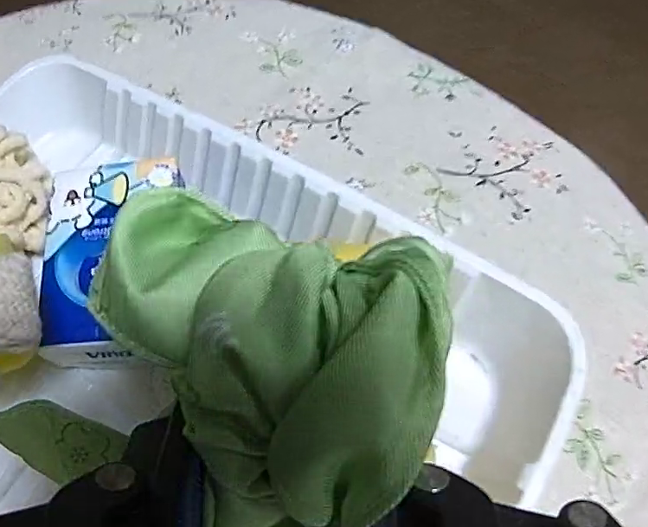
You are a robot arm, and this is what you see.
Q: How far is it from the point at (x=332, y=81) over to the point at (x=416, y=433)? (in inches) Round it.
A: 8 inches.
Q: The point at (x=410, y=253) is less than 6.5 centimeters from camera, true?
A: Nope.
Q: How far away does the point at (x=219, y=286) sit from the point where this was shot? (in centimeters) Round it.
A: 9 centimeters.
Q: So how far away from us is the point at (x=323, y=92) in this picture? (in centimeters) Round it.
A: 25 centimeters.
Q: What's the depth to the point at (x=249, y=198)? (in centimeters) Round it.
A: 21 centimeters.
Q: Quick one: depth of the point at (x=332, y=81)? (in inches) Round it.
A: 10 inches.
